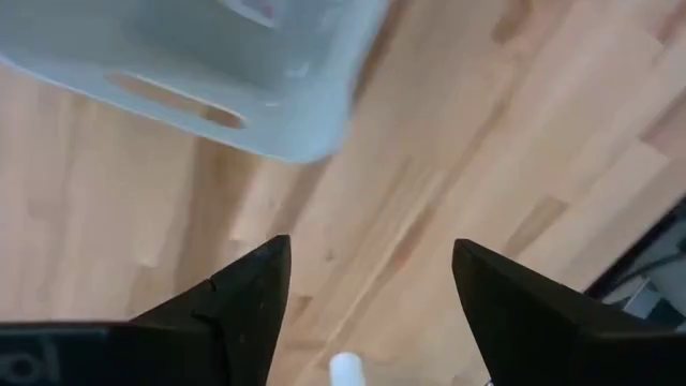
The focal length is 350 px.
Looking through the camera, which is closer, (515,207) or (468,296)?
(468,296)

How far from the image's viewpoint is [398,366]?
37.7 cm

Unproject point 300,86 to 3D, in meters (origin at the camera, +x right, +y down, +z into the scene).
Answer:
(-0.026, -0.063, 0.200)

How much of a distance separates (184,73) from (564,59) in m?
0.240

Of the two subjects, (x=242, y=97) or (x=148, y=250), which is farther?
(x=148, y=250)

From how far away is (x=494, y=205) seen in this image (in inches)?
11.19

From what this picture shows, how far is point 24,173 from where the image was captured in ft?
0.698

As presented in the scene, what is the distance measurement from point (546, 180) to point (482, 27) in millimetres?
137

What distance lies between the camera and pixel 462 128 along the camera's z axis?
245 millimetres

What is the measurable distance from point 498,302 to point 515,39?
20.3 centimetres

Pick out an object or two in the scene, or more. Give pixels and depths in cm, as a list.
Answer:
- basket (268, 80): 20.1 cm

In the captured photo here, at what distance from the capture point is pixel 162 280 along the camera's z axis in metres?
0.271

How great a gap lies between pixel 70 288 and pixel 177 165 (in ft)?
0.454

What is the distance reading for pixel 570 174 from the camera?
0.281 m

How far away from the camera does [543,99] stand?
24.4 centimetres

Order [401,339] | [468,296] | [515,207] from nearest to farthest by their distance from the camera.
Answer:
1. [468,296]
2. [515,207]
3. [401,339]

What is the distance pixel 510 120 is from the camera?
9.76 inches

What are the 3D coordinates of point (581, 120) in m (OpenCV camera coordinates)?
(0.177, -0.057, 0.257)
